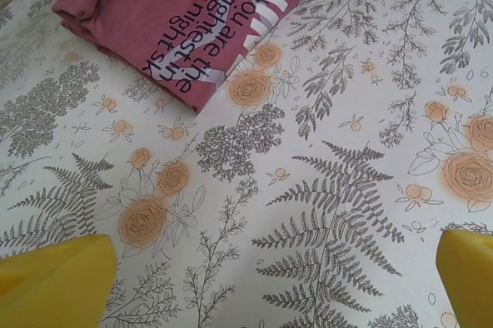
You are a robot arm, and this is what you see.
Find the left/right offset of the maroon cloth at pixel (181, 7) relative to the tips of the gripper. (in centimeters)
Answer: left 9.1 centimetres
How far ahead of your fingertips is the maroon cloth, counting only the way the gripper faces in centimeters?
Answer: 27.8 centimetres
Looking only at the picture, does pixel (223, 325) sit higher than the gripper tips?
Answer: no
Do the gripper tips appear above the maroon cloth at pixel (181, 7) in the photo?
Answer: no
